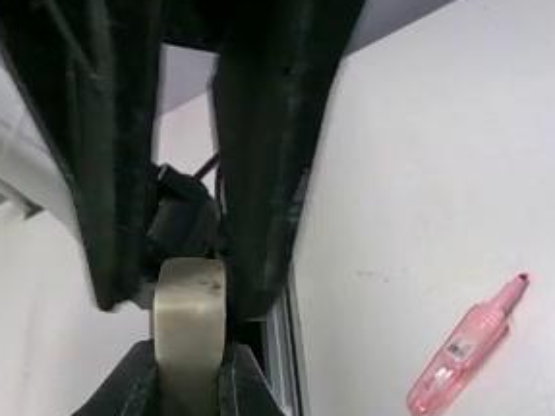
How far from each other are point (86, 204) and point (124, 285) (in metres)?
0.02

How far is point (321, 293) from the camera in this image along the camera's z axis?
59.1cm

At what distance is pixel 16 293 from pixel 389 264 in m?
0.43

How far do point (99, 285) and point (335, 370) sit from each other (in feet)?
1.40

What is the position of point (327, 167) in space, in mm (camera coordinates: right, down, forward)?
(42, -34, 672)

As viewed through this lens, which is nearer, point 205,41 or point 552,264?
point 205,41

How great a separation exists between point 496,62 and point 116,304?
0.57 m

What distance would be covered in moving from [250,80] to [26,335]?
659 millimetres

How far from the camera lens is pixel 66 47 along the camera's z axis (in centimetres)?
15.8

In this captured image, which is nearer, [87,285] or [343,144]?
[343,144]

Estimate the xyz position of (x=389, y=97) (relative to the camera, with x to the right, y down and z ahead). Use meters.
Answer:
(0.097, -0.096, 0.687)

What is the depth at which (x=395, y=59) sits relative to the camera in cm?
71.6

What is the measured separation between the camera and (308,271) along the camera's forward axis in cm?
61.1

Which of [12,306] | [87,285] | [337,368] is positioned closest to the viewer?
[337,368]

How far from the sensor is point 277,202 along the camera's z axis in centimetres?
13.7

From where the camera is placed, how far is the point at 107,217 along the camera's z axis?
0.426 ft

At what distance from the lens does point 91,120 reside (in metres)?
0.14

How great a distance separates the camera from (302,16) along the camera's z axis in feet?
0.44

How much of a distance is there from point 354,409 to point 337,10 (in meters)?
0.42

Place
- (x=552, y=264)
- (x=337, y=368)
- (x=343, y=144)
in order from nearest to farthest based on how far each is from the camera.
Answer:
(x=552, y=264), (x=337, y=368), (x=343, y=144)

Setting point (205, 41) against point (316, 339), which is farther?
point (316, 339)

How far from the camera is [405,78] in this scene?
2.271 ft

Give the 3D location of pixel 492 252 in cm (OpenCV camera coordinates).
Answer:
(14.7, 3.2, 53.6)
